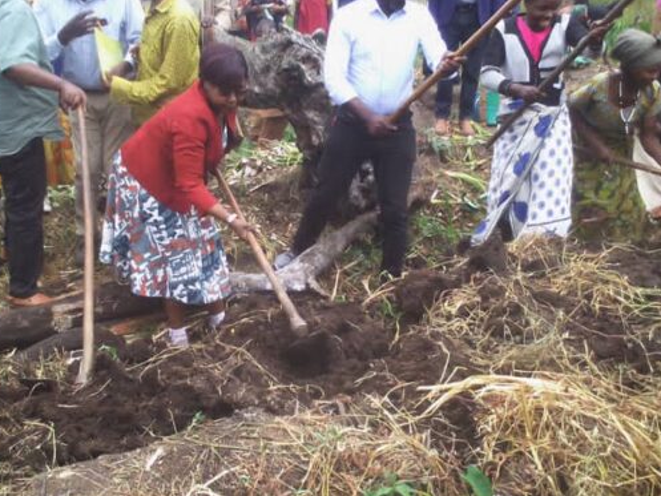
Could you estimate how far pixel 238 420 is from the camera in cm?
308

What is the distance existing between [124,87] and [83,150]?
623mm

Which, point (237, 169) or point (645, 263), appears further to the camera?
point (237, 169)

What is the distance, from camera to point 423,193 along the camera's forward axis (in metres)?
5.81

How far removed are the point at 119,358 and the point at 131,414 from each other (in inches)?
21.4

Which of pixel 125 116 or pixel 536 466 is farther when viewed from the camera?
pixel 125 116

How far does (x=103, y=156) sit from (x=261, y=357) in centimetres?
213

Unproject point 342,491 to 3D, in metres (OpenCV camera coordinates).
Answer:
(0.04, 0.81, 2.71)

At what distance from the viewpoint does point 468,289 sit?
4.03 metres

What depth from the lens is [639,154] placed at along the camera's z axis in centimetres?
533

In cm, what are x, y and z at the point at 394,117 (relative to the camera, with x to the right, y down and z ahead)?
(34, -70, 437)

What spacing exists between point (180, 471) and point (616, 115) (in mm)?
3390

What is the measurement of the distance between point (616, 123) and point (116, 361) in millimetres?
3196

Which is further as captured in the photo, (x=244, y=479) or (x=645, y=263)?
(x=645, y=263)

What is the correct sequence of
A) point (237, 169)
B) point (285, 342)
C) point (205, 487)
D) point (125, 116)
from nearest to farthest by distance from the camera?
point (205, 487) → point (285, 342) → point (125, 116) → point (237, 169)

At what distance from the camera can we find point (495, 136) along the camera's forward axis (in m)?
4.79

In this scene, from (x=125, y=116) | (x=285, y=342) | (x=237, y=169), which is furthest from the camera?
(x=237, y=169)

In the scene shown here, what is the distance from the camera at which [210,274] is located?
4048mm

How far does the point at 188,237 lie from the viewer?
3.89m

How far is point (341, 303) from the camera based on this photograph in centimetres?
420

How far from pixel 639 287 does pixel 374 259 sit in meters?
1.79

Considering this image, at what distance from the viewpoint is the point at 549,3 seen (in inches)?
170

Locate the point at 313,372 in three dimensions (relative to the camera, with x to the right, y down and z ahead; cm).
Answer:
(-8, 56, 366)
